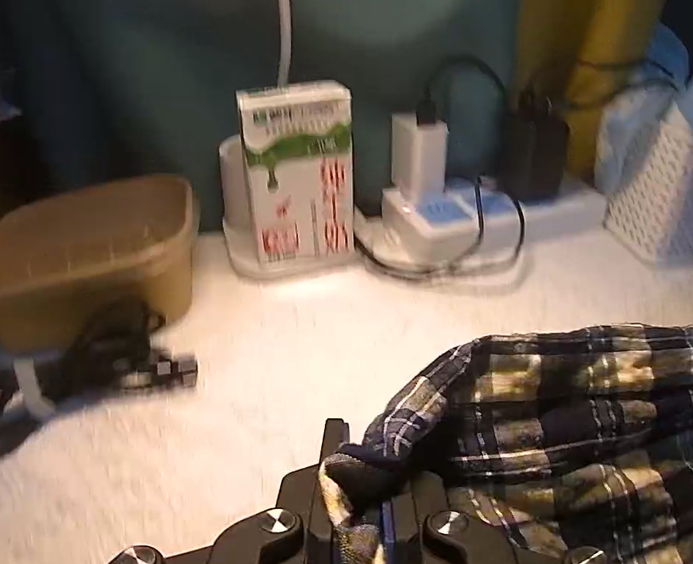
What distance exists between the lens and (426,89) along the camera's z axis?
28.5cm

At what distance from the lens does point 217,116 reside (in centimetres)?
28.4

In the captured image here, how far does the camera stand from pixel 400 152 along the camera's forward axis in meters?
0.311

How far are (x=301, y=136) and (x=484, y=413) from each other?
18.3 centimetres

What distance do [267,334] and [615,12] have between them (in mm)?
333

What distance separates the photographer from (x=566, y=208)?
0.319 metres

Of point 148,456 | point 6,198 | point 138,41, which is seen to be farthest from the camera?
point 6,198

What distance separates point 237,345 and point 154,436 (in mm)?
70

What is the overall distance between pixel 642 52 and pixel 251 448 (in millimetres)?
397

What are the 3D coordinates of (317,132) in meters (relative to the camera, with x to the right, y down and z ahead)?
(-0.017, -0.085, 0.244)

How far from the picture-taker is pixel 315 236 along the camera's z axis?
280 millimetres

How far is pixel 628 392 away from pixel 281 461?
0.143 m

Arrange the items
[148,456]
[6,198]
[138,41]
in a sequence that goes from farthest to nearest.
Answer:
[6,198] → [138,41] → [148,456]

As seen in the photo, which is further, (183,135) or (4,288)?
(183,135)

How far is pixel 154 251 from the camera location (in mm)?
222

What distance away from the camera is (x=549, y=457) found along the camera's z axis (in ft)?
0.379

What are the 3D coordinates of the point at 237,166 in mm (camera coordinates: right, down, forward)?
(-71, -76, 283)

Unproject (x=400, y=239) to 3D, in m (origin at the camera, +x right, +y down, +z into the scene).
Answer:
(0.038, -0.030, 0.315)

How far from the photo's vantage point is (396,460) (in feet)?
0.289

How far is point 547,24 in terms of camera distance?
0.267 meters

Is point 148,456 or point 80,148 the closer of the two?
point 148,456

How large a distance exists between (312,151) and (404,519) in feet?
0.696
